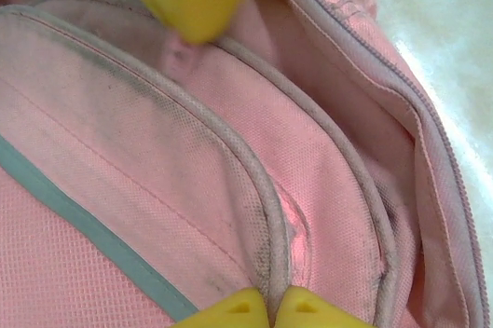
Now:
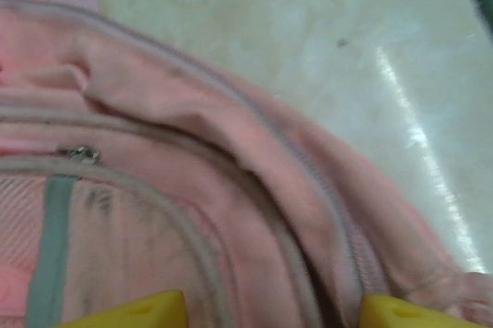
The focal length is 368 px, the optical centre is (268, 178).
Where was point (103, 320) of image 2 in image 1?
on the gripper
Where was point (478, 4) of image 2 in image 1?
out of view
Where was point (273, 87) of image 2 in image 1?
hidden
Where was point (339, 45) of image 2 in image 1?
hidden
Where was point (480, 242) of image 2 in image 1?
out of view
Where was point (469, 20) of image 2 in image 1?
out of view
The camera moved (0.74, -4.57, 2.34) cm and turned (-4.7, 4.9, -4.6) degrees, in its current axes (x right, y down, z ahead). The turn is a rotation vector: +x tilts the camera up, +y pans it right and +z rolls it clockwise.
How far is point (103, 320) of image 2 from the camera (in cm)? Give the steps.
Match in image 1: it moves with the camera, so can't triangulate
Depth by eye ≈ 7.5 cm
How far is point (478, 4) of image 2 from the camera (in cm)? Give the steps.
Match in image 1: out of view, so can't triangulate
Depth by eye ≈ 16.3 cm
